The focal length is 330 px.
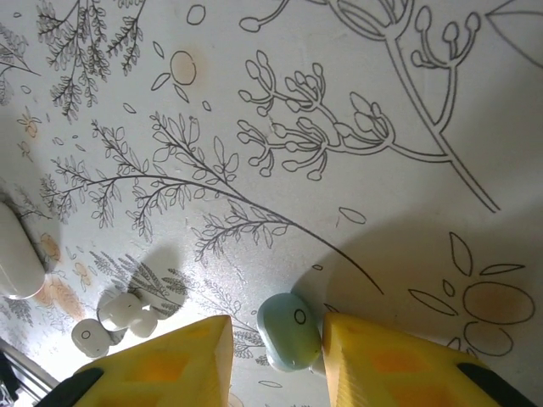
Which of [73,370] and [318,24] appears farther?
[73,370]

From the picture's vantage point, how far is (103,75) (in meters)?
0.105

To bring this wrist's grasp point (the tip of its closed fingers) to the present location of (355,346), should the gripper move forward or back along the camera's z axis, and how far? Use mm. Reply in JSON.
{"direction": "back", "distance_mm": 23}

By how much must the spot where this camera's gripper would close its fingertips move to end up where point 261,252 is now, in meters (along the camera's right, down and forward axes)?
(-0.005, -0.021, 0.006)

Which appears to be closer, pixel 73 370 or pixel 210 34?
pixel 210 34

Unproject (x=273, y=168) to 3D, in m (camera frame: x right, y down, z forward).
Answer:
(0.000, -0.009, 0.086)

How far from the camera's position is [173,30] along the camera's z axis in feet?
0.281

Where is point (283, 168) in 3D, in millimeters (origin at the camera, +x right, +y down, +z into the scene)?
(2, -9, 84)

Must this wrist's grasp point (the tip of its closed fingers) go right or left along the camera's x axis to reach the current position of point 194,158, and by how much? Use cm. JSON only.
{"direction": "left", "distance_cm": 2.5}

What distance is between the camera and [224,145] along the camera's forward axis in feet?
0.300

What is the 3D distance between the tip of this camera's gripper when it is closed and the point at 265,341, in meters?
0.005

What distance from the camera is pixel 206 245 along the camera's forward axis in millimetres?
111

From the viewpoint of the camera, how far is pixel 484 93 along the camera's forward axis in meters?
0.058

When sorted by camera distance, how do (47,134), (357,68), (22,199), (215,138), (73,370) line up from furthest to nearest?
(73,370) → (22,199) → (47,134) → (215,138) → (357,68)

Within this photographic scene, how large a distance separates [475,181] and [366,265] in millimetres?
32

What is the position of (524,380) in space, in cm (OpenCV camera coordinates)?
(5.6, 4.0, 7.3)

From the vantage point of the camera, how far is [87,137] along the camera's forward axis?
0.123 meters

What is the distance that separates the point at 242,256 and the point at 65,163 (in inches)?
3.56

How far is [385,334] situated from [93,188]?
12.0 cm

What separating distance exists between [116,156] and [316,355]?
94 millimetres

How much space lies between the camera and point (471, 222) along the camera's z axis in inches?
2.62

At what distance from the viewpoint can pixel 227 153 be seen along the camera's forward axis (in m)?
0.092

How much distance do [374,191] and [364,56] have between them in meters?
0.028

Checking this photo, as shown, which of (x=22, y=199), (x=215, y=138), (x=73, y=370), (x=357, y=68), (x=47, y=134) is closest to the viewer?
(x=357, y=68)

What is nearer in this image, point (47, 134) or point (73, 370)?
point (47, 134)

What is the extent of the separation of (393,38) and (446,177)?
0.029 m

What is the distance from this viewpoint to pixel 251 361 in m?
0.123
